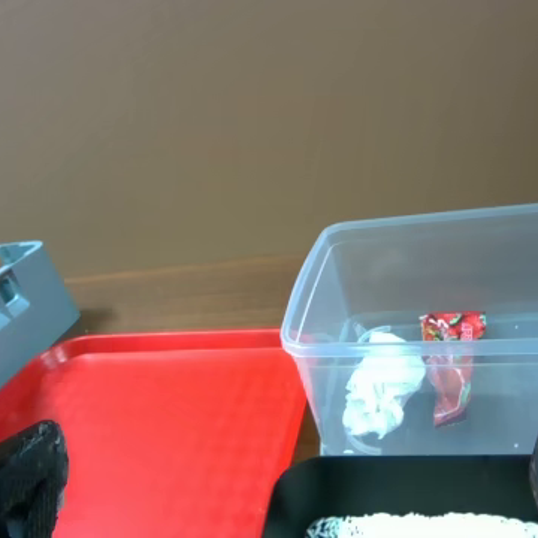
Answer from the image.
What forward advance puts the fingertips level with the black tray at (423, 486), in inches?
The black tray at (423, 486) is 4.8 in ahead.

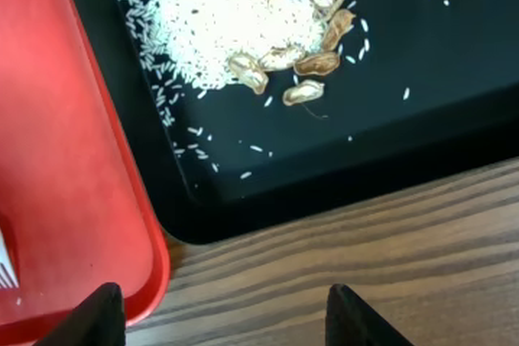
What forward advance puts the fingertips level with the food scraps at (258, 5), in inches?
The food scraps at (258, 5) is 8.0 in ahead.

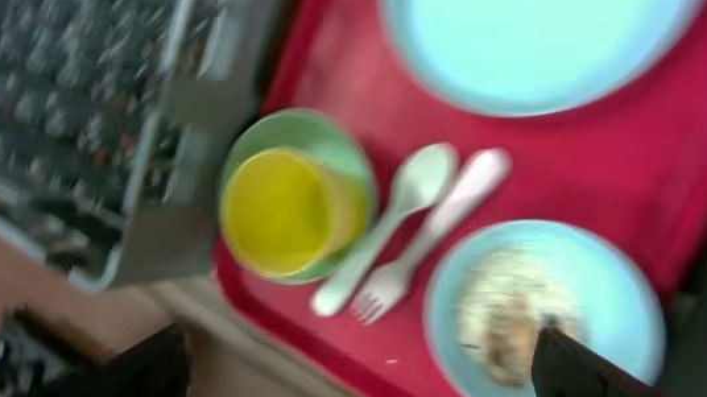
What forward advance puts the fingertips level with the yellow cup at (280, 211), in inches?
The yellow cup at (280, 211) is 7.1 in ahead.

